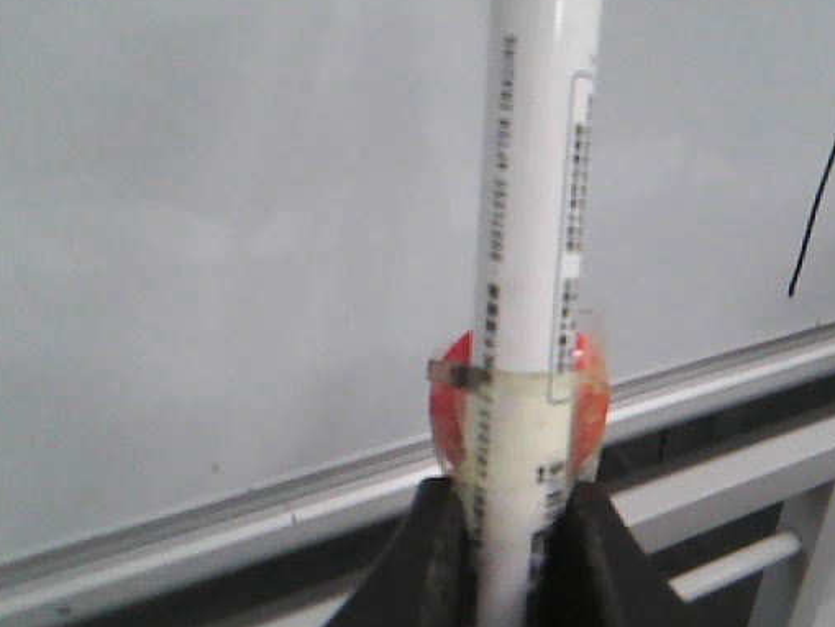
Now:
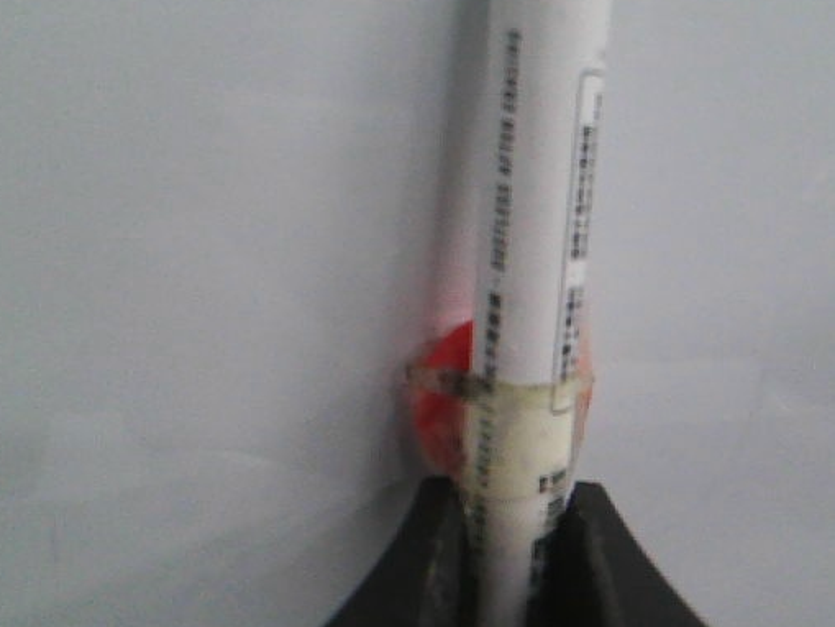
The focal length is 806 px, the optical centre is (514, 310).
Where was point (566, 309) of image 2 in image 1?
moved
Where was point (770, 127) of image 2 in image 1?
out of view
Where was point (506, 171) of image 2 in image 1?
moved
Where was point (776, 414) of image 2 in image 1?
[653, 15]
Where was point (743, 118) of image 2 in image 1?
out of view
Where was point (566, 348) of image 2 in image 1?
moved
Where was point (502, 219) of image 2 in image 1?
moved
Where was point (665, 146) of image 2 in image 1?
out of view
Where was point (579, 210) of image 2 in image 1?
moved
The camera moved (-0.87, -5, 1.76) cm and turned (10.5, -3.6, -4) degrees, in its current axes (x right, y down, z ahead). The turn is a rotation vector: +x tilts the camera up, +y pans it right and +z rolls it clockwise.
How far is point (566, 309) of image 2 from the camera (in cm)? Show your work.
Match in image 1: it moved, so can't triangulate
Depth by eye ≈ 10.4 cm
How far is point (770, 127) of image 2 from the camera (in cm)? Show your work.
Match in image 1: out of view, so can't triangulate
Depth by eye ≈ 14.1 cm
